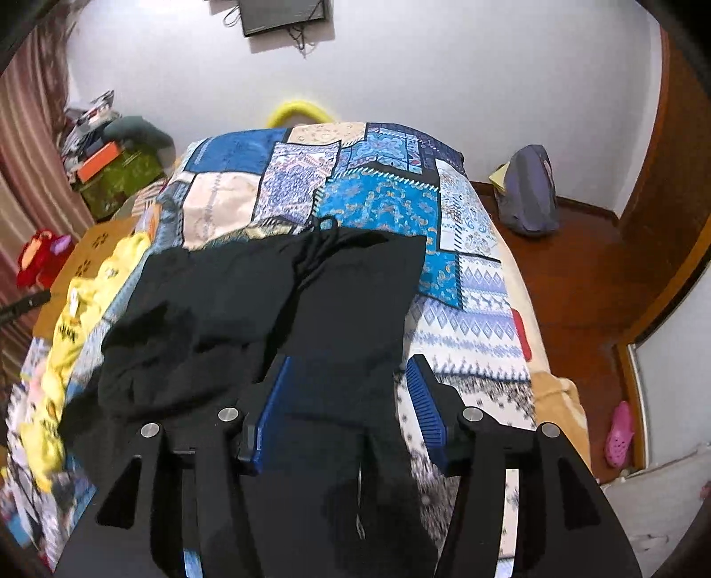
Seen from the camera, pixel (406,155) lies at a depth of 52.1 cm.
The image puts pixel (552,121) at a depth of 88.8 cm.
The depth of pixel (214,83) is 98.8 cm.
Depth comparison of pixel (507,140) and pixel (196,133): the farther is pixel (196,133).
In this image, the depth of pixel (139,170) is roughly 117.7 cm.
By my estimate, pixel (307,381) is 25.3 cm from the camera.
The actual distance between pixel (406,155) and pixel (196,133) is close to 139.2 cm.
